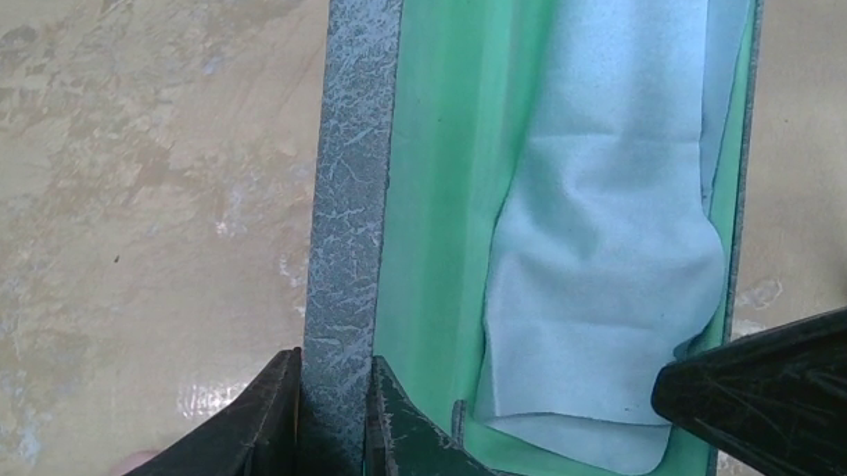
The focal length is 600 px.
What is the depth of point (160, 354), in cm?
34.4
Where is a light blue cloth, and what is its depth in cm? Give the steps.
Location: (606, 254)
Endpoints: (511, 183), (701, 205)
Size in pixels = √((701 - 511)² + (205 - 183)²) = 191 px
Actual size ≈ 4.8 cm
Depth = focal length · actual size / size in pixels = 600 · 4.8 / 191 = 15.1 cm
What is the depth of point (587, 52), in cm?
15.5
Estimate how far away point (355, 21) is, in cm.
11.5
